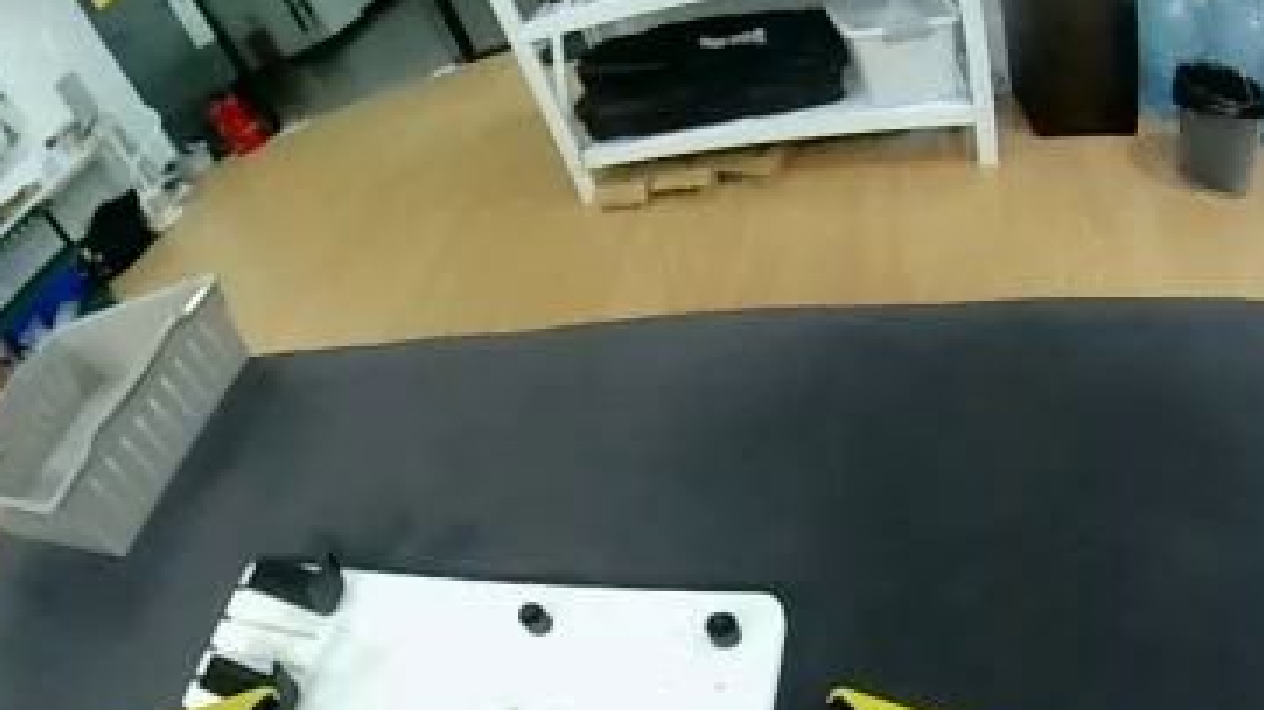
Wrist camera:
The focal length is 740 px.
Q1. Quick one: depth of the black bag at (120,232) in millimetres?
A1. Looks like 3756 mm.

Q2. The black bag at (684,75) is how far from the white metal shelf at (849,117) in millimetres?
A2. 454 mm

